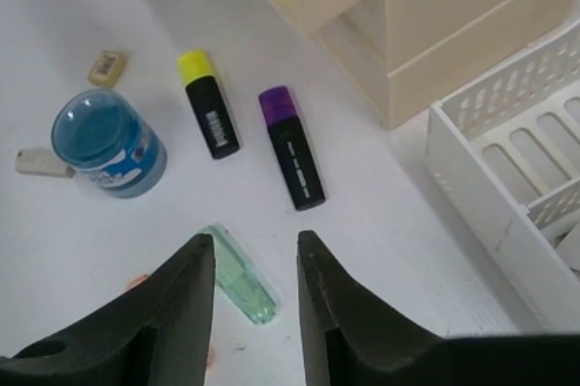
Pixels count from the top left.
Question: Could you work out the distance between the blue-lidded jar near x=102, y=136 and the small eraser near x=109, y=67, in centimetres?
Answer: 12.6cm

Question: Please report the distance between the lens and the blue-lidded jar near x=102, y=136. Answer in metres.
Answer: 0.394m

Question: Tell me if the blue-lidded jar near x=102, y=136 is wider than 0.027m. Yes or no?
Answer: yes

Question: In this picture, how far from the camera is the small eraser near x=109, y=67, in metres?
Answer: 0.495m

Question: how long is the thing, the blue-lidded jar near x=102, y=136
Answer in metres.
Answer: 0.090m

